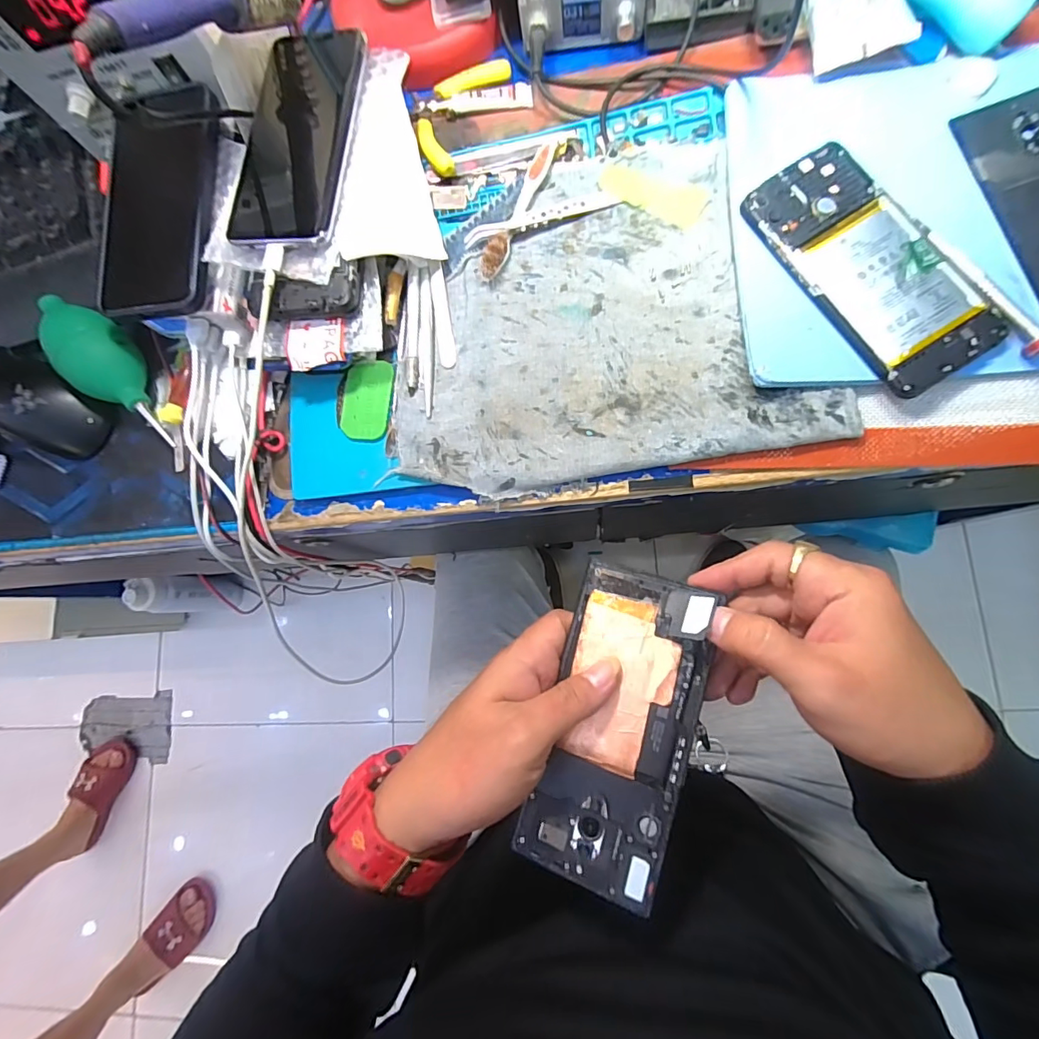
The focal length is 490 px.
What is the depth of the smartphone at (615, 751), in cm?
26.2
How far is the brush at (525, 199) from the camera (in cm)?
34.0
